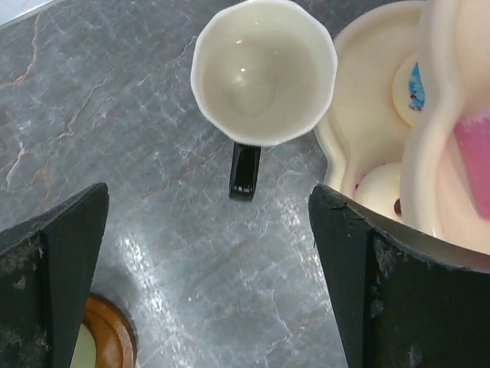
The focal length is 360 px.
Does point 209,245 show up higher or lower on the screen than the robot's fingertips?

lower

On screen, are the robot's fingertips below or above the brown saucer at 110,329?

above

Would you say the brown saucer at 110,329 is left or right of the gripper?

left

